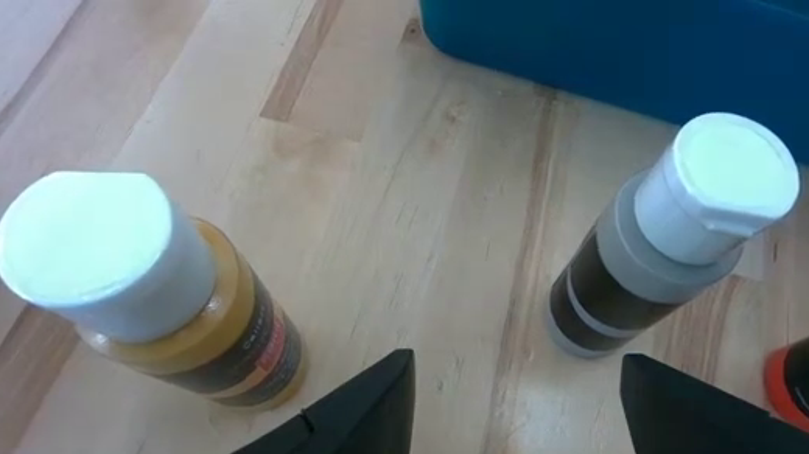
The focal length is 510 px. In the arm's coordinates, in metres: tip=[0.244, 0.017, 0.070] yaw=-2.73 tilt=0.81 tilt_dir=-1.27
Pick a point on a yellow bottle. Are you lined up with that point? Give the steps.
Yellow bottle: at (145, 296)
Spot straight below the gripper: (481, 431)
Offset right in the picture ≈ -0.069 m
Offset up in the picture ≈ 0.005 m
Picture right, in the arm's axes = (cos(yaw), sin(yaw)) = (cos(-2.73), sin(-2.73)) = (-0.916, -0.400)
Picture up, in the arm's axes = (-sin(yaw), cos(yaw)) = (0.400, -0.916)
Move = offset right · picture right + offset up · picture up = -0.069 · (-0.916, -0.400) + 0.005 · (0.400, -0.916) = (0.065, 0.023) m
New position = tip + move = (0.244, 0.017) + (0.065, 0.023) = (0.309, 0.040) m
Distance to move = √(0.065² + 0.023²) = 0.069 m
Lined up (within 0.02 m)? 0.069 ≥ 0.02, so no
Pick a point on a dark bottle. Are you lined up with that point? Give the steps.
Dark bottle: at (657, 240)
Spot straight below the gripper: (481, 431)
Offset right in the picture ≈ 0.029 m
Offset up in the picture ≈ 0.027 m
Picture right, in the arm's axes = (cos(yaw), sin(yaw)) = (cos(-2.73), sin(-2.73)) = (-0.916, -0.400)
Picture up, in the arm's axes = (-sin(yaw), cos(yaw)) = (0.400, -0.916)
Move = offset right · picture right + offset up · picture up = 0.029 · (-0.916, -0.400) + 0.027 · (0.400, -0.916) = (-0.016, -0.036) m
New position = tip + move = (0.244, 0.017) + (-0.016, -0.036) = (0.228, -0.019) m
Distance to move = √((-0.016)² + (-0.036)²) = 0.039 m
Lined up (within 0.02 m)? 0.039 ≥ 0.02, so no
